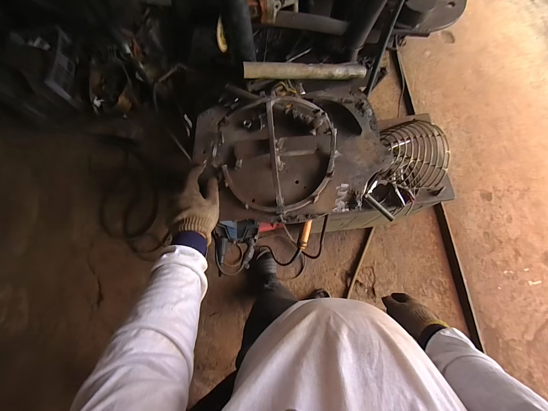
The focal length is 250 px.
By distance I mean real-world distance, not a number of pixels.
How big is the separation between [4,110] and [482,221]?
2539mm

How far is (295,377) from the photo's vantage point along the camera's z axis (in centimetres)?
23.7

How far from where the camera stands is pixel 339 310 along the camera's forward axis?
0.339 metres

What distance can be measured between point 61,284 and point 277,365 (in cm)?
142.3

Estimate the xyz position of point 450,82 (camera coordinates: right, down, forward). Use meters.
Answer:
(1.018, -0.711, 1.434)

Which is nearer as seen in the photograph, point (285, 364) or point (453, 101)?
point (285, 364)

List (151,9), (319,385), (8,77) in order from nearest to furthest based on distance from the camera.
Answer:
(319,385), (8,77), (151,9)

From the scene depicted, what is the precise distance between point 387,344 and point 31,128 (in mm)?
1849

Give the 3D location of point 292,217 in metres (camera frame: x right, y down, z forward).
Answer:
(0.039, 0.025, 0.514)

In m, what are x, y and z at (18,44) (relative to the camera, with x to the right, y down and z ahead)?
(-1.270, -0.804, 1.236)

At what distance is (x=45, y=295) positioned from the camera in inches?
46.14

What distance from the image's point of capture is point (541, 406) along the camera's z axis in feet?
0.915

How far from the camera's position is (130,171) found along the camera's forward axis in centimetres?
136.0

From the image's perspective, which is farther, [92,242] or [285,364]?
[92,242]

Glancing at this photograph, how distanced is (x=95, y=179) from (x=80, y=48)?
712 mm

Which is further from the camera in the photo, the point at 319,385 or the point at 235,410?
the point at 319,385

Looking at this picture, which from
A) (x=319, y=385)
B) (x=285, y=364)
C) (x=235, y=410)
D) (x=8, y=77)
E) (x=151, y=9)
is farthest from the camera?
(x=151, y=9)

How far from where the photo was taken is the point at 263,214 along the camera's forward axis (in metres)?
0.499

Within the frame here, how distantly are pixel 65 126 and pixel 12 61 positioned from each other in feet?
1.098

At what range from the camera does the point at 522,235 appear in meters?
1.260

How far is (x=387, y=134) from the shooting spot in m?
0.765

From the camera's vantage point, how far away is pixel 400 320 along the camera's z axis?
20.97 inches

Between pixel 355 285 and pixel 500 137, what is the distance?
3.921 ft
